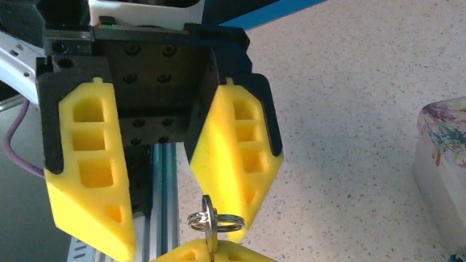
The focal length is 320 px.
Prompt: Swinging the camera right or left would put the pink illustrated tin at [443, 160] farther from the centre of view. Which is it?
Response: left

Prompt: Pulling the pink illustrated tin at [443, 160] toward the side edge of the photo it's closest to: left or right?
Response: right

